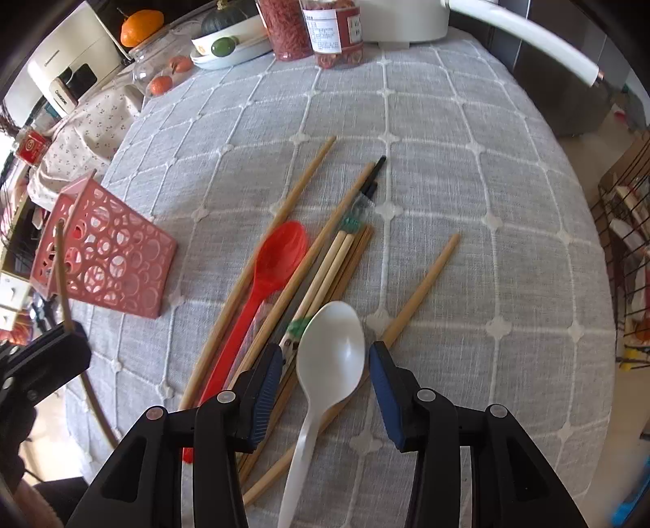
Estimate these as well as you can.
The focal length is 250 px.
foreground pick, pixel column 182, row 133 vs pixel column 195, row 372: pixel column 195, row 372
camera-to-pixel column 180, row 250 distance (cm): 17.2
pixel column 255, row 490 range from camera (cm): 11.2
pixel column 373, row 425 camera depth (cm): 12.0
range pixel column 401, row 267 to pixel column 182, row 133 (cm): 27.8
